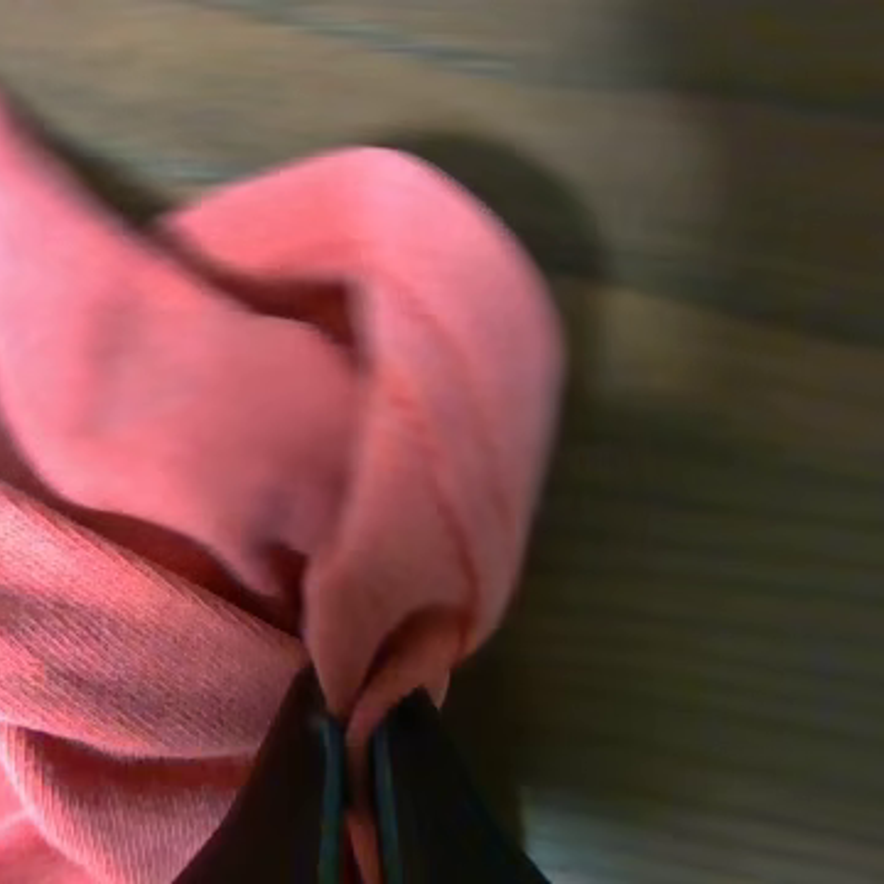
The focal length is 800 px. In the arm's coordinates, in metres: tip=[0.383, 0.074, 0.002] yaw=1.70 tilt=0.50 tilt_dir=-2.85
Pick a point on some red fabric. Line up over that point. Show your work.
Red fabric: pixel (28, 470)
Going straight down, the gripper lands at: (357, 706)
Offset right in the image: about -0.045 m
Offset up in the image: about 0.031 m
Image right, in the arm's axes = (cos(yaw), sin(yaw)) = (cos(1.70), sin(1.70)) = (-0.129, 0.992)
Image up, in the arm's axes = (-sin(yaw), cos(yaw)) = (-0.992, -0.129)
Move = offset right * image right + offset up * image up = -0.045 * (-0.129, 0.992) + 0.031 * (-0.992, -0.129) = (-0.025, -0.049) m
New position = tip + move = (0.383, 0.074) + (-0.025, -0.049) = (0.358, 0.025) m
Length of the move = sqrt((-0.025)^2 + (-0.049)^2) = 0.055 m
Lined up already (within 0.02 m)? 0.055 >= 0.02, so no
